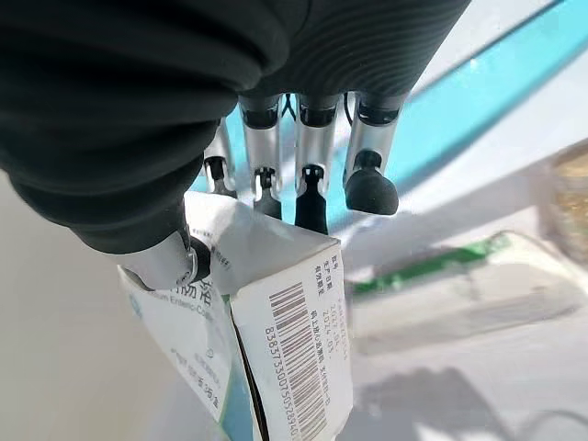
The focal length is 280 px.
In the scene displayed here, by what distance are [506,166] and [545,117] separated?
0.099 ft

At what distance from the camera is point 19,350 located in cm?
42.4

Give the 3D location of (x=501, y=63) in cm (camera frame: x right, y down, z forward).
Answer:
(10.5, -8.0, 13.9)

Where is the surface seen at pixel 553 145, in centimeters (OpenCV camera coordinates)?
(14.5, -4.4, 15.3)

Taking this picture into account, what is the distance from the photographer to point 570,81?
5.38 inches

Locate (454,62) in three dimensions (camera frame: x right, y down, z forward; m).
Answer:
(0.084, -0.083, 0.143)

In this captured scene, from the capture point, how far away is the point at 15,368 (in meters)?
0.413

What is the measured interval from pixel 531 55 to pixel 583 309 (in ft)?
0.634

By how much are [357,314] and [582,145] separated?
0.677 feet

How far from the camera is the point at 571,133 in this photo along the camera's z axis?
0.488 ft

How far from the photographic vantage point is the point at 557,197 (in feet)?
0.555

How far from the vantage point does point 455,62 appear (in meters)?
0.144

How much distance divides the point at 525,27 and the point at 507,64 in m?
0.016

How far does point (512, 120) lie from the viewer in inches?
5.98

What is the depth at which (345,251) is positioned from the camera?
23.7 cm

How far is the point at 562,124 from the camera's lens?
147 millimetres

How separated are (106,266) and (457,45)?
62.8 centimetres
